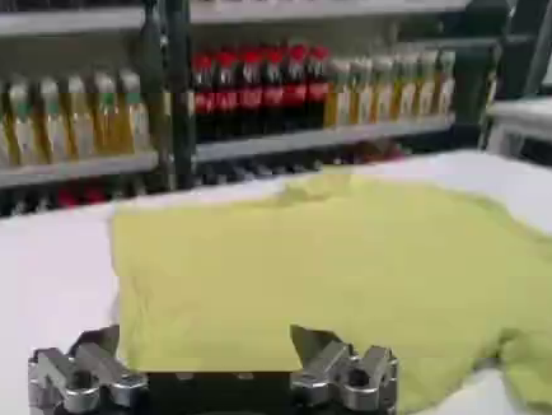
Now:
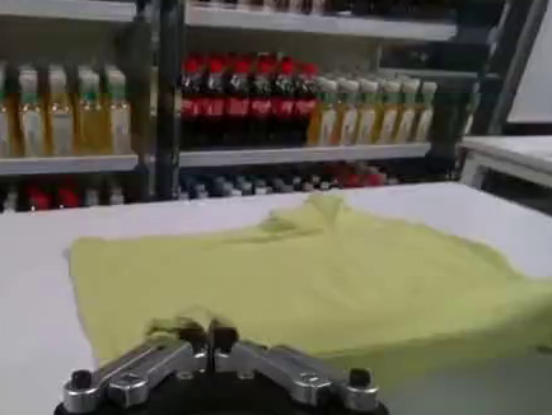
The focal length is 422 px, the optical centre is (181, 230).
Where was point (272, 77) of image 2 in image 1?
[284, 64]
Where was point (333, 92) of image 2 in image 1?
[346, 73]
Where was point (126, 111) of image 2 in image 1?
[143, 112]
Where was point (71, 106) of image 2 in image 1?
[91, 112]
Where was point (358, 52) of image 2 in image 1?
[372, 31]
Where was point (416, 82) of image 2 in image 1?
[434, 53]
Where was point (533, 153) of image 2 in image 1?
out of view
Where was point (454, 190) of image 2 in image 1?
[471, 157]
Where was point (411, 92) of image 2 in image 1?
[429, 64]
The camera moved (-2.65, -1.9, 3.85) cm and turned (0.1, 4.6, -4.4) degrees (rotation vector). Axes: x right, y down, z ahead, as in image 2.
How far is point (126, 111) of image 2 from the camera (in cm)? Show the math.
Match in image 1: (143, 112)
Lens distortion: small
With the camera's turn undone = (143, 112) rotated by (-0.1, -4.6, 4.4) degrees = (118, 108)
Disparity in x = 118 - 126 = -8 px, too small to triangulate
Depth by eye ≈ 108.6 cm
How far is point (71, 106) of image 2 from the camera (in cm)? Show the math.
Match in image 1: (91, 112)
Lens distortion: small
With the camera's turn undone = (91, 112) rotated by (-0.1, -4.6, 4.4) degrees = (65, 102)
Disparity in x = 65 - 71 = -6 px, too small to triangulate
Depth by eye ≈ 105.7 cm
